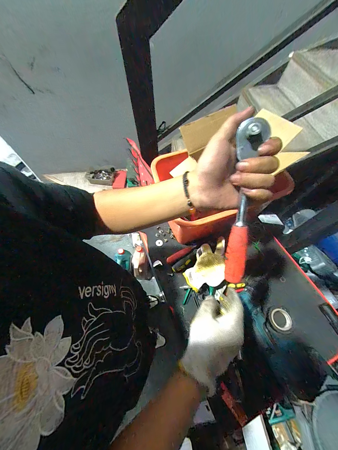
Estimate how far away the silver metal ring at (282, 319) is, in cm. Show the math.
Endpoints: (269, 319), (292, 319)
Actual span ~ 6.7 cm
Span in pixels = 292 - 269 = 23 px
Focal length ~ 160 px
Depth = focal length * actual span / span in pixels = 160 * 6.7 / 23 = 46.6 cm
